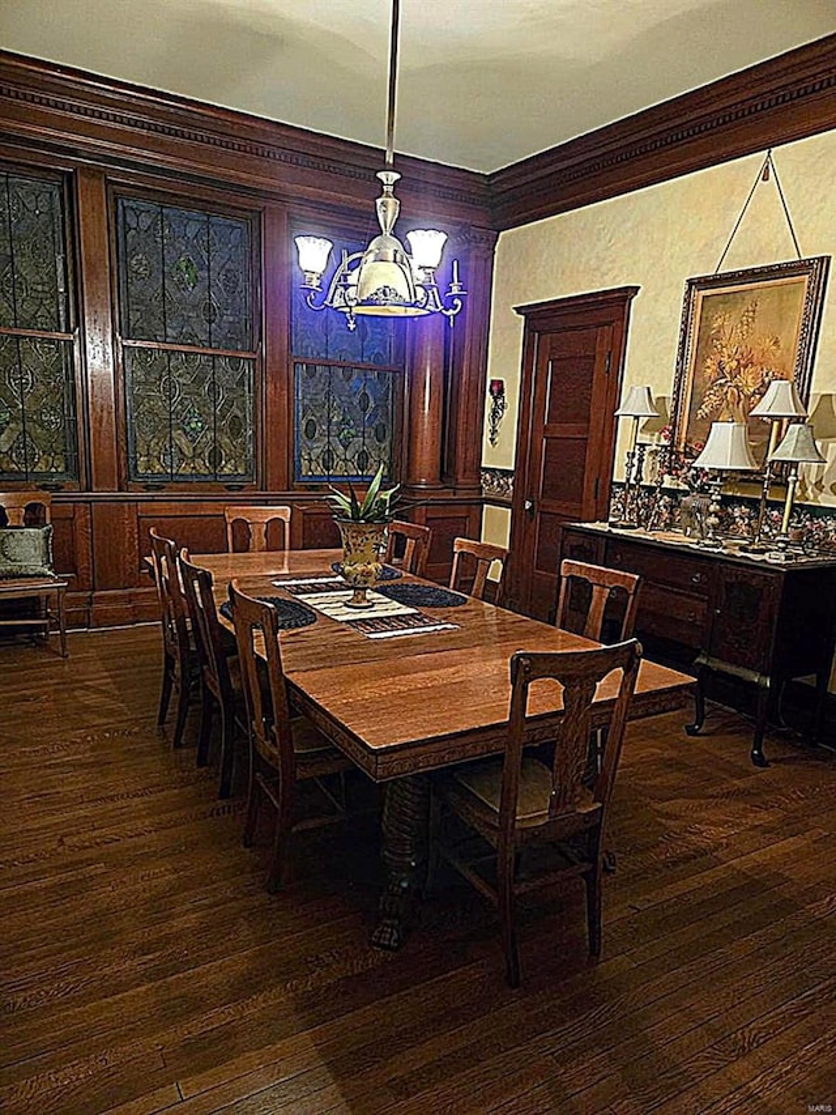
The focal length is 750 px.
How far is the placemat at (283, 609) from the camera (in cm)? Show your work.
Edges: (222, 603), (316, 621)
Real size ≈ 37.0 cm
Size in the image = √((316 - 222)² + (621 - 603)²) = 96 px
Depth = focal length · real size / size in the image = 750 · 37.0 / 96 = 289.1 cm
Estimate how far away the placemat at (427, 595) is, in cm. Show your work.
Edges: (377, 589), (465, 604)
Real size ≈ 39.0 cm
Size in the image = √((465 - 377)² + (604 - 589)²) = 89 px
Depth = focal length · real size / size in the image = 750 · 39.0 / 89 = 328.7 cm
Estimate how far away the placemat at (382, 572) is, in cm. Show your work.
Edges: (331, 570), (402, 574)
Real size ≈ 35.4 cm
Size in the image = √((402 - 331)² + (574 - 570)²) = 71 px
Depth = focal length · real size / size in the image = 750 · 35.4 / 71 = 373.9 cm
